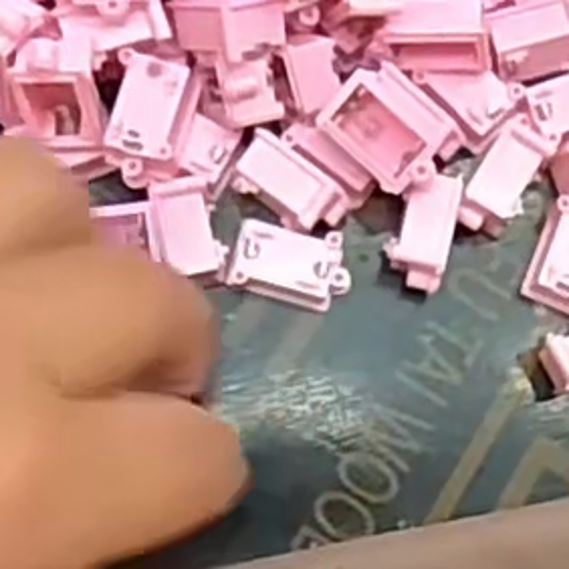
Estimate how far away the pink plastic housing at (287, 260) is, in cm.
30.9
